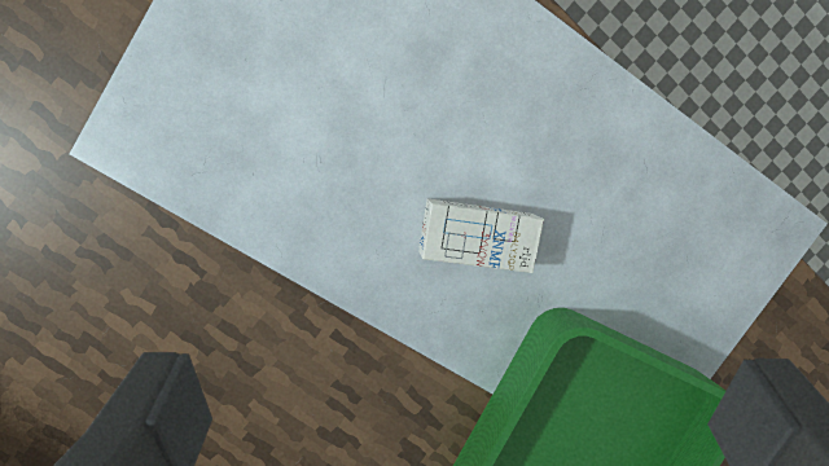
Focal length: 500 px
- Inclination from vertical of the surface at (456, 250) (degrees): 90
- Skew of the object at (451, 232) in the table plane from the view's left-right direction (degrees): 9
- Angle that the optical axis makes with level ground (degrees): 77
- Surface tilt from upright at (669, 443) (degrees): 89
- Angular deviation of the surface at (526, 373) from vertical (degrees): 0
